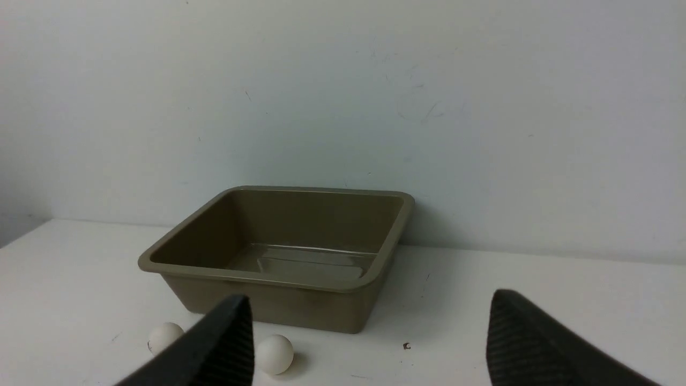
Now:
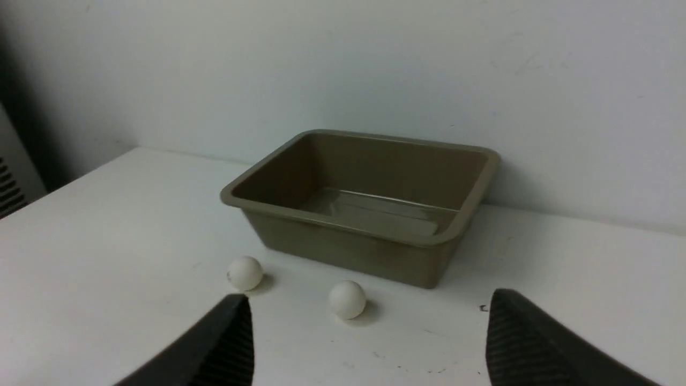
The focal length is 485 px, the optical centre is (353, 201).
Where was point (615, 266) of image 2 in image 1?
[523, 292]
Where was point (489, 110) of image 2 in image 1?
[398, 158]
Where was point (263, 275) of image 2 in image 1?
hidden
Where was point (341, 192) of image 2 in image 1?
[267, 246]
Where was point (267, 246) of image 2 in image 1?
[189, 310]
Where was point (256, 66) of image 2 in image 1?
[171, 130]
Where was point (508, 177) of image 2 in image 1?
[422, 218]
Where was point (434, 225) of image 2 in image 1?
[359, 270]
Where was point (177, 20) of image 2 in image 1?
[87, 90]
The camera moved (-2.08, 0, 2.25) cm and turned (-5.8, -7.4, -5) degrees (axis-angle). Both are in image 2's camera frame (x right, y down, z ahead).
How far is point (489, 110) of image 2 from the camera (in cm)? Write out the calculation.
Same point in image 1: (398, 158)
Lens distortion: small
Corrected for the turn = (398, 158) rotated by (5.8, 7.4, 5) degrees = (469, 113)
Parallax in x = 469 - 489 = -20 px
Pixels from centre = 469 - 353 = 116 px
Depth = (focal length * move right - pixels from centre * move ahead) / parallax = (485 * (-2.08) - 116 * 2.25) / (-20) = (-1008.8 - 261) / (-20) = -1269.8 / (-20) = 63.5 cm
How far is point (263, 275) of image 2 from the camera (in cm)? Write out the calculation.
Same point in image 1: hidden, so can't triangulate
Estimated depth ~ 60.9 cm
